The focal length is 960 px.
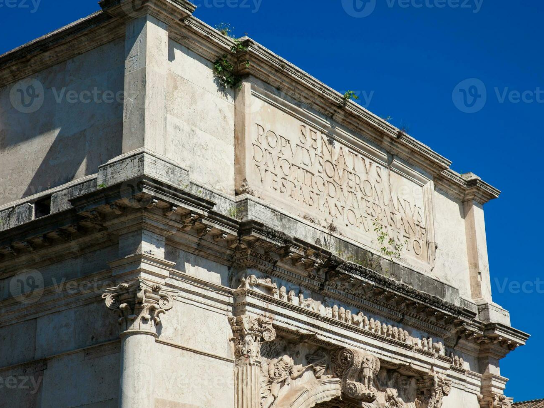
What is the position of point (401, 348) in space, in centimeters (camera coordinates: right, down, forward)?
(230, 256, 1704)

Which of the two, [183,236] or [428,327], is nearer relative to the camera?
[183,236]

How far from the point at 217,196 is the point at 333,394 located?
155 inches

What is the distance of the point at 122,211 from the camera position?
12.7 meters

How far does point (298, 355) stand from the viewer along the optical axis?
49.6ft

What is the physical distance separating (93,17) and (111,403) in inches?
230

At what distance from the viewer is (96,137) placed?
1419 centimetres

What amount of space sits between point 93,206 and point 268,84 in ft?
14.3

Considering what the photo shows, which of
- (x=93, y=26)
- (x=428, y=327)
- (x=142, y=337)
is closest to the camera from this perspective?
(x=142, y=337)

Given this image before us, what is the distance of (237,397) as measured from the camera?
44.8 ft

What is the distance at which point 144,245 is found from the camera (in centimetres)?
1268

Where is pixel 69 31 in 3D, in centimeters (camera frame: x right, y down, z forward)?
(-313, -266, 1486)

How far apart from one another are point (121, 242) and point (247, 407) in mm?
2948

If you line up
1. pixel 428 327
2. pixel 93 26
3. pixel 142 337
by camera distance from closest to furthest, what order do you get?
pixel 142 337
pixel 93 26
pixel 428 327

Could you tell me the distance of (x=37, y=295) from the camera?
1385 centimetres

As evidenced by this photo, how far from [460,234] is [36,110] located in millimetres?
9456

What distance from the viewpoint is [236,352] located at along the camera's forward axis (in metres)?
13.8

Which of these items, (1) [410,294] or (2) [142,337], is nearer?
(2) [142,337]

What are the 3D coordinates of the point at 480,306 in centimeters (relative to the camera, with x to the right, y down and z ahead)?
(426, 209, 1964)

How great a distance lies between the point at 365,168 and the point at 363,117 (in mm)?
962

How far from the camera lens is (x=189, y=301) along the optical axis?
13.3m

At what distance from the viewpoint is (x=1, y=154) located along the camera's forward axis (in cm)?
1542
